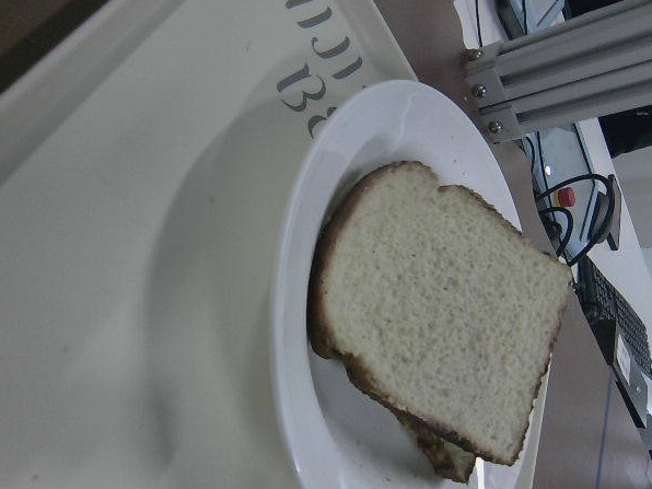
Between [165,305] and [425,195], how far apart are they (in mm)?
118

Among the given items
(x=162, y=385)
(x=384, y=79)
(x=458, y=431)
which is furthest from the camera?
(x=384, y=79)

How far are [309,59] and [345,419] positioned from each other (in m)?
0.164

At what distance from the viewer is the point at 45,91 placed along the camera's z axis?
148 mm

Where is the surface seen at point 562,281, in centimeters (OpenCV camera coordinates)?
(12.1, 1.9, 25.9)

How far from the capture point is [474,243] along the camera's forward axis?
0.767 feet

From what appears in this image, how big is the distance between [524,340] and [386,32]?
17.3 centimetres

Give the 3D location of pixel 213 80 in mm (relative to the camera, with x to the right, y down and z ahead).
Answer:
(-43, -62, 194)

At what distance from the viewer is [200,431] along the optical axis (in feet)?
0.566

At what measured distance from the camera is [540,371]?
245 millimetres

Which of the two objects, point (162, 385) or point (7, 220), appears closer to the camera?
point (7, 220)

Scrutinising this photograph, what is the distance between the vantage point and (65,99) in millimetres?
152

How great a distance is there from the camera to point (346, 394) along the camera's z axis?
225 mm

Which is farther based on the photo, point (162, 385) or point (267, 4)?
point (267, 4)

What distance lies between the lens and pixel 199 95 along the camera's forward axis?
0.189 metres

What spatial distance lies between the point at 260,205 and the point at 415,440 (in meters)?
0.145

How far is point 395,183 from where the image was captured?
0.703 feet

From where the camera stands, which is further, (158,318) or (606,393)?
(606,393)

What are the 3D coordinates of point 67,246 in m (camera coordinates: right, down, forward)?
(-0.075, 0.001, 0.148)

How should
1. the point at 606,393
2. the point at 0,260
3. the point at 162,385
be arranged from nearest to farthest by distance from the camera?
the point at 0,260, the point at 162,385, the point at 606,393

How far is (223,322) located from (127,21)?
0.107 metres

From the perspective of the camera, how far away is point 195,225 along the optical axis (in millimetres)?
180
